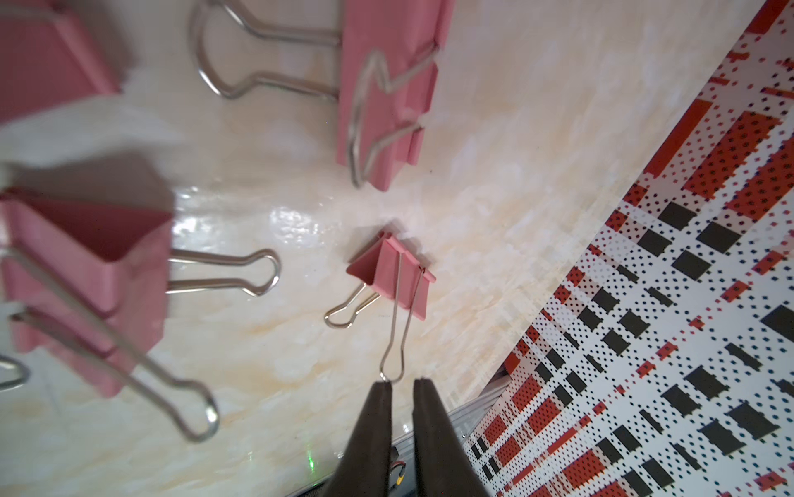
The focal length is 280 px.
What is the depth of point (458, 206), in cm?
15.0
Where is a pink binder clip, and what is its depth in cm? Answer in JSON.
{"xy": [87, 256], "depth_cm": 6.5}
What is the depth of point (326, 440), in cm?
24.6
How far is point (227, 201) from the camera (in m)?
0.093
